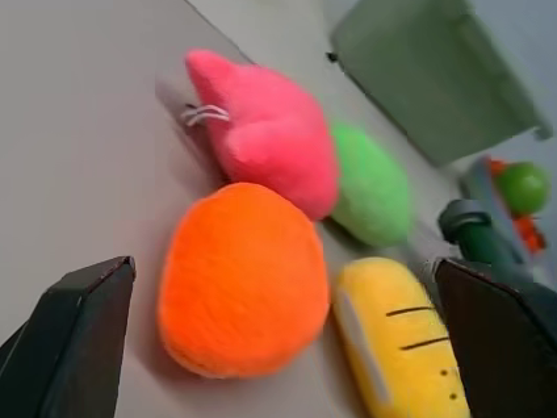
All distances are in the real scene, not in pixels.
Measured point to point, pixel <364, 392> and pixel <201, 136> are 15 centimetres apart.
Comparing pixel <191, 330> with pixel <364, 392>, the nearer to the camera is pixel <191, 330>.
Measured from the camera, pixel <201, 136> is 27 centimetres away.
When pixel <472, 310> and pixel <354, 46> are compared by distance to the camera, the closer is pixel <472, 310>.
From the camera's viewpoint, the closer of pixel <407, 338> and pixel <297, 331> is pixel <297, 331>.
